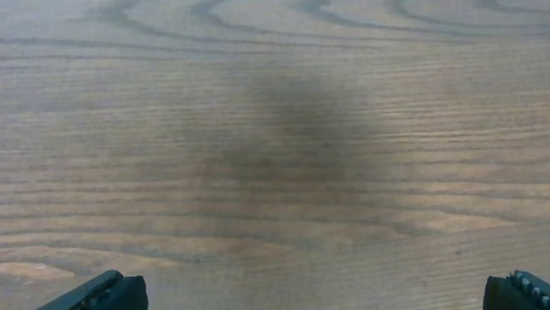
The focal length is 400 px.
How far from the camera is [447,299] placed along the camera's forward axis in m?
0.29

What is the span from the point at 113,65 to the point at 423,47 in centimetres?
29.8

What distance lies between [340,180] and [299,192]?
0.04 meters

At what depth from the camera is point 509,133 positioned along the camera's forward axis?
0.35m

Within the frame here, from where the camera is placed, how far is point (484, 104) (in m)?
0.36

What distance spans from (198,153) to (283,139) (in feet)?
0.23

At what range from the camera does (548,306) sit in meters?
0.07

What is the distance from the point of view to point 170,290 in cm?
29.9

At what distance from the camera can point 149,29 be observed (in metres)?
0.40

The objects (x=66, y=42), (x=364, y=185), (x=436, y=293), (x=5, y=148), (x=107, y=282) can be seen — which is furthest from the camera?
(x=66, y=42)

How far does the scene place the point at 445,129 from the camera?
0.35m

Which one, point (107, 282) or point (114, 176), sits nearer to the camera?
point (107, 282)

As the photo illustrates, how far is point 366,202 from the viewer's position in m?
0.32

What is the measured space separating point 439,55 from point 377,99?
8.8cm

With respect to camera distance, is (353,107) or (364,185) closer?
(364,185)

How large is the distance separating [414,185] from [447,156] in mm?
43

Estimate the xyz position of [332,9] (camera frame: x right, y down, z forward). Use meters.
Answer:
(0.061, -0.152, 0.414)

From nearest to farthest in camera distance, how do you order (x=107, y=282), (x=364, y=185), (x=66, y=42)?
(x=107, y=282) < (x=364, y=185) < (x=66, y=42)

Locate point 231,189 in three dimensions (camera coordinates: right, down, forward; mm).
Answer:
(-34, 28, 332)

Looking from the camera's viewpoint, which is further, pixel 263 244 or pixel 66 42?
pixel 66 42

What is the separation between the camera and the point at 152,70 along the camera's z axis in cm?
38.4

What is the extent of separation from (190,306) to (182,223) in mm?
62

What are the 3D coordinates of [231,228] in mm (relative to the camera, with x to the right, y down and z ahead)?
(-33, 57, 318)
